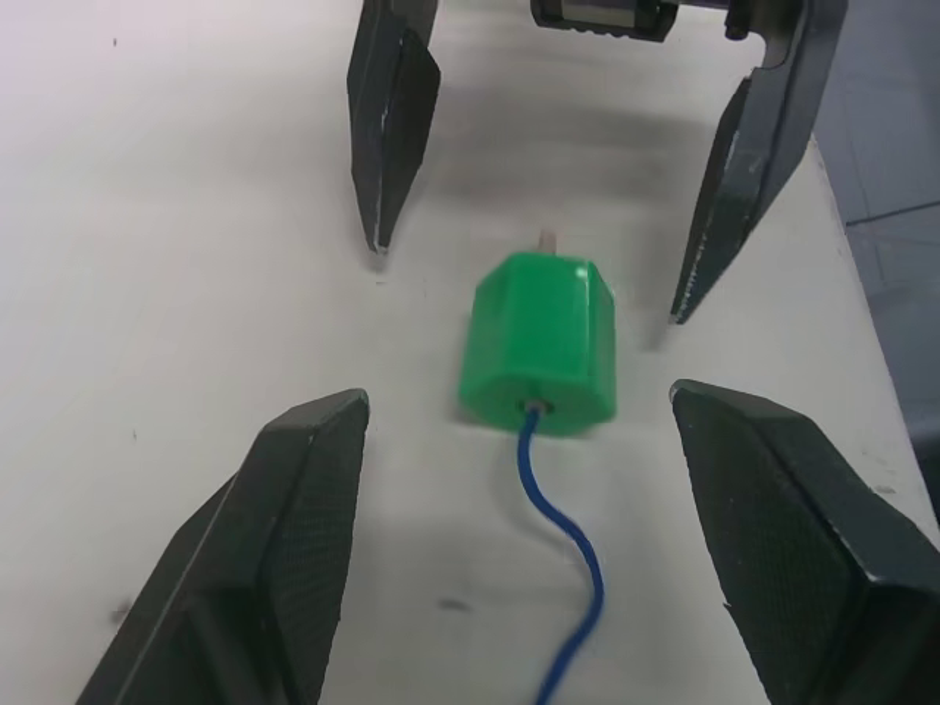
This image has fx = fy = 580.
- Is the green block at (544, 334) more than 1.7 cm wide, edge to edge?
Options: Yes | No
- Yes
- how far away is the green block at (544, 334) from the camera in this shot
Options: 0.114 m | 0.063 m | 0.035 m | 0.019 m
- 0.114 m
